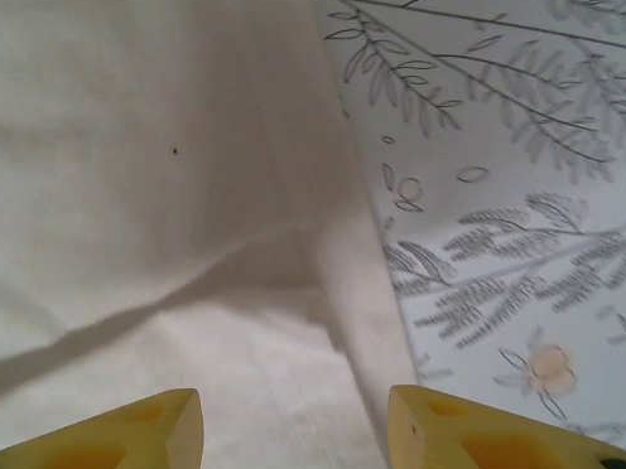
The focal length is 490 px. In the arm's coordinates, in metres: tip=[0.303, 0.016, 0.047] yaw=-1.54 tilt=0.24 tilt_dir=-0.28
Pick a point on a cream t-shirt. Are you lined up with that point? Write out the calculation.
Cream t-shirt: at (97, 173)
Going straight down, the gripper lands at: (283, 330)
Offset right in the image ~ -0.044 m
Offset up in the image ~ 0.042 m
Image right, in the arm's axes = (cos(yaw), sin(yaw)) = (cos(-1.54), sin(-1.54)) = (0.031, -1.000)
Image up, in the arm's axes = (-sin(yaw), cos(yaw)) = (1.000, 0.031)
Move = offset right * image right + offset up * image up = -0.044 * (0.031, -1.000) + 0.042 * (1.000, 0.031) = (0.041, 0.045) m
Goal = tip + move = (0.303, 0.016) + (0.041, 0.045) = (0.344, 0.061) m
Length of the move = sqrt(0.041**2 + 0.045**2) = 0.061 m
Lined up (within 0.02 m)? 0.061 >= 0.02, so no
